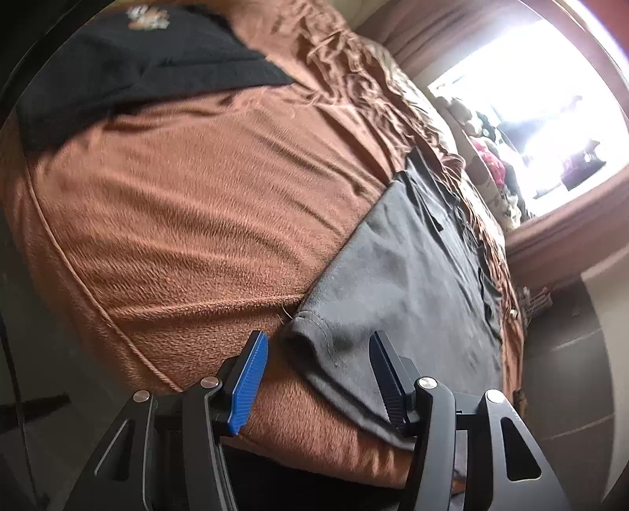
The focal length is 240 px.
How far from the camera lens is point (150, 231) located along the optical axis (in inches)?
4.35

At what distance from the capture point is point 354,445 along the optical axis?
0.480 ft

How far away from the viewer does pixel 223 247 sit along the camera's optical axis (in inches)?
5.52

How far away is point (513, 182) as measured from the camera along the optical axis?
131.6cm

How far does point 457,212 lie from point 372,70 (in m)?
0.608

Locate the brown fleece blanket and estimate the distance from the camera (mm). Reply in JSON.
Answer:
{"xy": [189, 220], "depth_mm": 128}

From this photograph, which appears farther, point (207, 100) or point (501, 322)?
point (501, 322)

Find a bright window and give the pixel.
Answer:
[550, 90]

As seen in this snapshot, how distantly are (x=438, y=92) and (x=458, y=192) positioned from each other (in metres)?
1.119

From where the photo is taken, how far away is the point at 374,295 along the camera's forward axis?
210mm

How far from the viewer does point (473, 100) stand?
4.817 feet

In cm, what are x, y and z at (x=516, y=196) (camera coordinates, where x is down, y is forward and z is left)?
(-59.0, 132.3, -154.2)

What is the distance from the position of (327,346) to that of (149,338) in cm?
10.8

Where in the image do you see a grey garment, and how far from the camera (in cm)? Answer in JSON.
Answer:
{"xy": [413, 252], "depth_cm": 30.7}

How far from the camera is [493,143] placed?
135.3 centimetres

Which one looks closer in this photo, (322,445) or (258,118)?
(322,445)

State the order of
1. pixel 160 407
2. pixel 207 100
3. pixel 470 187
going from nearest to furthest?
pixel 160 407 < pixel 207 100 < pixel 470 187

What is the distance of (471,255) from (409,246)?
1.427 feet

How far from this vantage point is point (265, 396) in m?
0.124

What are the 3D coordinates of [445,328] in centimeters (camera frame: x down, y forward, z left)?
(7.7, 29.8, -18.1)
